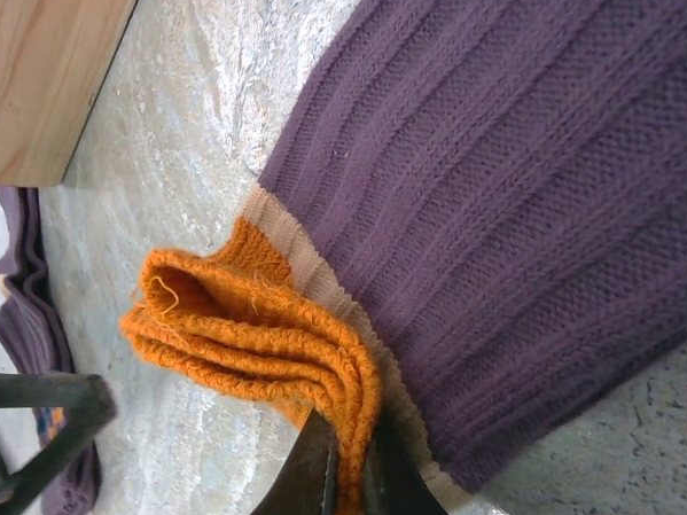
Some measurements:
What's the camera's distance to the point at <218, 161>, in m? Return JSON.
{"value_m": 0.15}
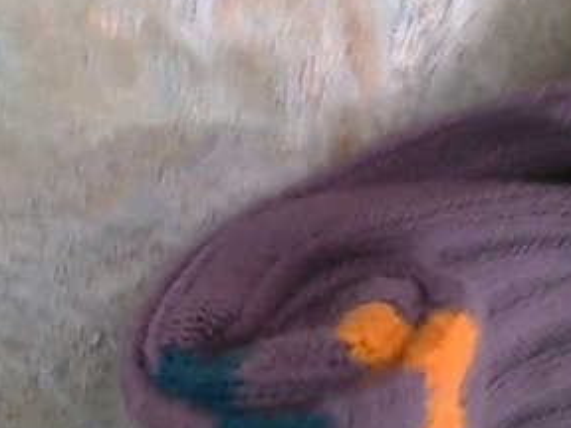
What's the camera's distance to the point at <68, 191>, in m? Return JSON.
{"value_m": 0.09}
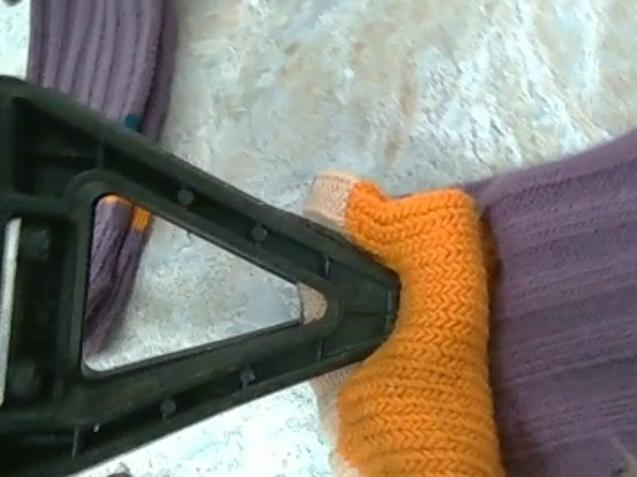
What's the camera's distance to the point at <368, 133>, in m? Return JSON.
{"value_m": 0.18}
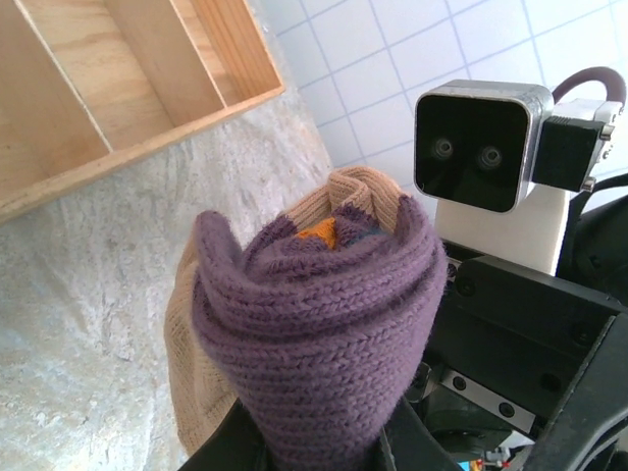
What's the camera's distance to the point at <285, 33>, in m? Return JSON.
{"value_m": 0.56}
